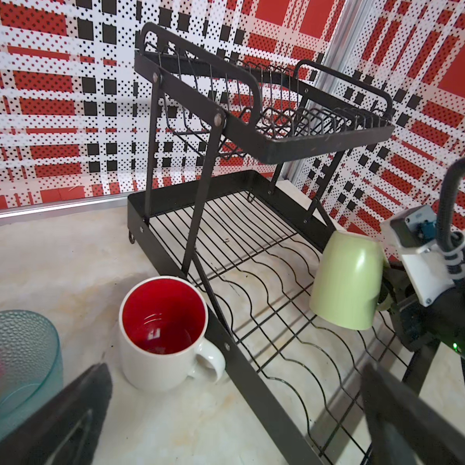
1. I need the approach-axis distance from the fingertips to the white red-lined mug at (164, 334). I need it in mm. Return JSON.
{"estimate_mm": 161}
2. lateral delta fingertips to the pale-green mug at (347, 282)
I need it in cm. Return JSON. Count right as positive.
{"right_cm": 13.8}
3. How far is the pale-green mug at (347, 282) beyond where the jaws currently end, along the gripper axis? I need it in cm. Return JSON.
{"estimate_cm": 19.5}
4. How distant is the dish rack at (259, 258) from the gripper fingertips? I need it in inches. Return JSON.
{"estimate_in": 14.4}
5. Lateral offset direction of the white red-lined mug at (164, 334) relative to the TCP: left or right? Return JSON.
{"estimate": "left"}
